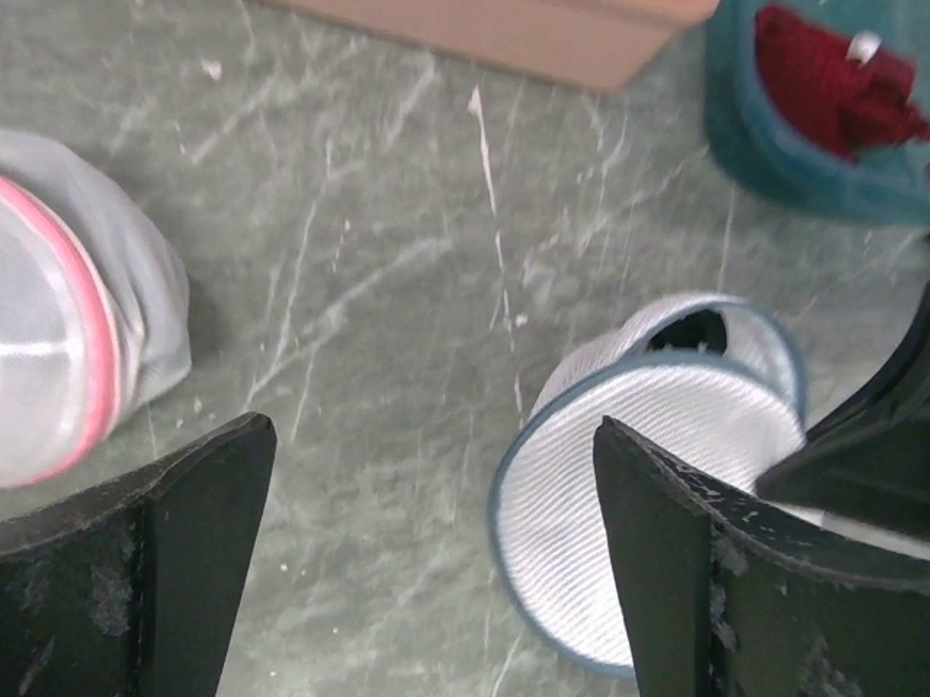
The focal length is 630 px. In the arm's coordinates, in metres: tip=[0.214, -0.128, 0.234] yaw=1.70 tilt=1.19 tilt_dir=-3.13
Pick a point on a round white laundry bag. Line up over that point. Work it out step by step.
Round white laundry bag: at (16, 289)
Going straight down, the gripper lands at: (338, 488)
Gap right in the image ≈ -0.140 m
Gap up in the image ≈ 0.068 m
Image right, in the arm's axes = (cos(yaw), sin(yaw)) = (cos(1.70), sin(1.70)) = (-0.129, 0.992)
Image up, in the arm's axes = (-sin(yaw), cos(yaw)) = (-0.992, -0.129)
Move = gap right × image right + gap up × image up = -0.140 × (-0.129, 0.992) + 0.068 × (-0.992, -0.129) = (-0.049, -0.148) m
Target = tip + move = (0.214, -0.128) + (-0.049, -0.148) = (0.165, -0.276) m
Distance to move = √((-0.049)² + (-0.148)²) = 0.156 m
Lined up before the move (within 0.02 m)? 0.156 ≥ 0.02, so no
